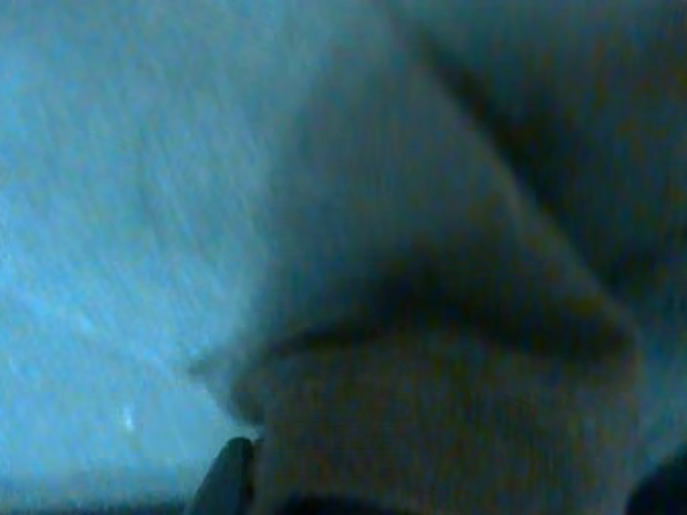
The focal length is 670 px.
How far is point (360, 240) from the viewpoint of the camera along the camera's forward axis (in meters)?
0.122

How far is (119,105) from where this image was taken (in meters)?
0.121

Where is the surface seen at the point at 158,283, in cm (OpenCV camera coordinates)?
(-3.7, 0.5, 13.0)

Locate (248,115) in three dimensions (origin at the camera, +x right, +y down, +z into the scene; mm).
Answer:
(-17, -26, 118)

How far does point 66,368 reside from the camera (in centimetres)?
14.3

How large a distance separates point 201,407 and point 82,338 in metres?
0.030

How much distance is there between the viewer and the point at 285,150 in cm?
11.9

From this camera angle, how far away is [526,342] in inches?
4.88

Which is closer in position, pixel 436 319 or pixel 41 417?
pixel 436 319

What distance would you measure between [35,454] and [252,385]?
2.41 inches

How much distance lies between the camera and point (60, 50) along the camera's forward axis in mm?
120

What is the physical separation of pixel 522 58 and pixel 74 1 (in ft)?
0.263

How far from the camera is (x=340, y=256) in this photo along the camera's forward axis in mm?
124

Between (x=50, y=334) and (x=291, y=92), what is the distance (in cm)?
7.6

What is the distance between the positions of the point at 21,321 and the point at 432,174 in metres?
0.095

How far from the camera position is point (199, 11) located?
11.4 cm

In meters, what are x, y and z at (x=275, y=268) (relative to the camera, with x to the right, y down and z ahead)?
(-0.013, 0.002, 0.126)

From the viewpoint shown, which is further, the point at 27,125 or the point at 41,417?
the point at 41,417

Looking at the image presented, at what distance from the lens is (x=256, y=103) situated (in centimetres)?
11.7

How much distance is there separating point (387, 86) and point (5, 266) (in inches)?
3.50
